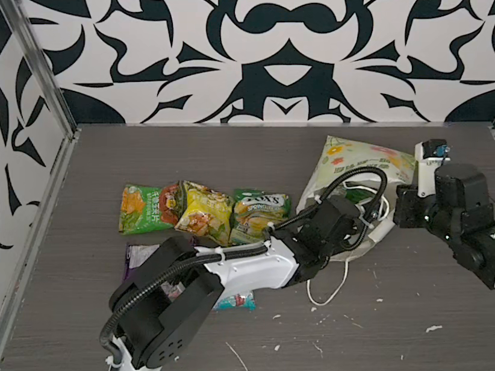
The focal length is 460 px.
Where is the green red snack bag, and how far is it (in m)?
(145, 209), 1.024 m
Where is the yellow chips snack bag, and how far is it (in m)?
(206, 212), 0.978 m
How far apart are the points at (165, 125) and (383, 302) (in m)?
0.73
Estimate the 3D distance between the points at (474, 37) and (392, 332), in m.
0.71
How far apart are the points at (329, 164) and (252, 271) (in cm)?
40.3
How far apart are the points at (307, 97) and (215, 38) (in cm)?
29.0
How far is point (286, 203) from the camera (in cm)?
105.3
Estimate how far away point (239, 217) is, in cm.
102.2
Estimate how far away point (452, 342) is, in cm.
86.9
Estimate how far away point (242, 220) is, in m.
1.01
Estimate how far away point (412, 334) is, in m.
0.88
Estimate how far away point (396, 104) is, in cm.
123.0
